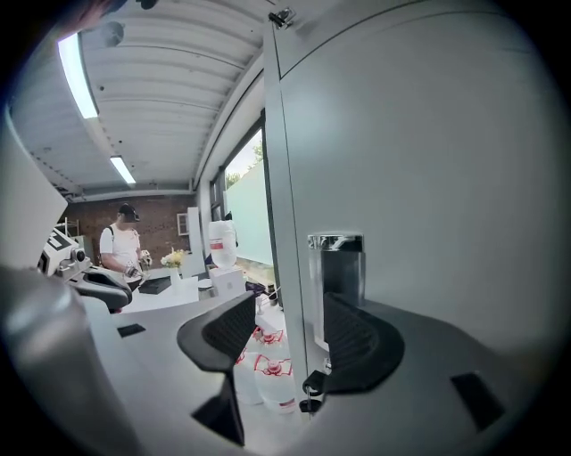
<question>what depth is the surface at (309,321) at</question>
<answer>0.112 m.</answer>
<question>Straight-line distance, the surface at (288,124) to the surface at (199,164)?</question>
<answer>3.285 m.</answer>
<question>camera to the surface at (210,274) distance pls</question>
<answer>1.281 m.</answer>
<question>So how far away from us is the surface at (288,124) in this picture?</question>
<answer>0.111 m.</answer>
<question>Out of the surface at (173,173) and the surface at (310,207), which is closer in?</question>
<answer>The surface at (310,207).</answer>
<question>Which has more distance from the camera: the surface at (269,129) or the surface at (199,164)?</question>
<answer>The surface at (199,164).</answer>
